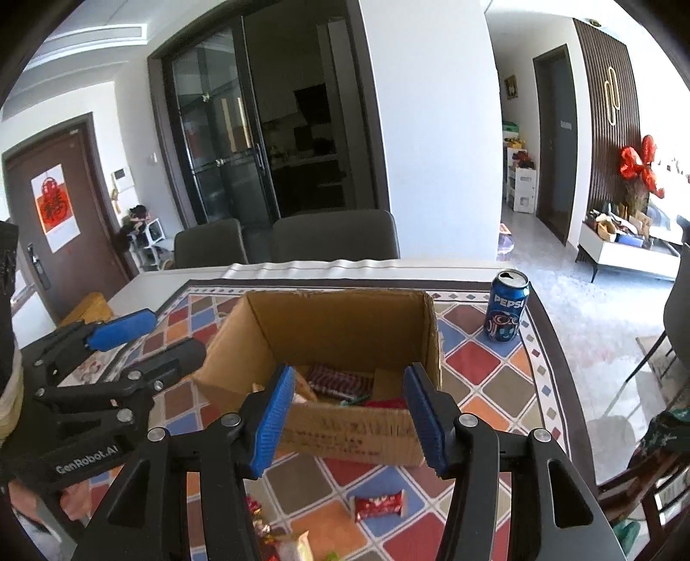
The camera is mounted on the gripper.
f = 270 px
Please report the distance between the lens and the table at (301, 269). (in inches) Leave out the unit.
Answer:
27.1
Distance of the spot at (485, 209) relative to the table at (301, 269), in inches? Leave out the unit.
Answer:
41.1
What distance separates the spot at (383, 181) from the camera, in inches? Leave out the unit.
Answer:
49.0
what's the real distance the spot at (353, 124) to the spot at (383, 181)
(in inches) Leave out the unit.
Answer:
15.7
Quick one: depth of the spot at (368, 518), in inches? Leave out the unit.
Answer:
8.4
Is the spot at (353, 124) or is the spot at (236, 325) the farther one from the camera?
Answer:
spot at (353, 124)
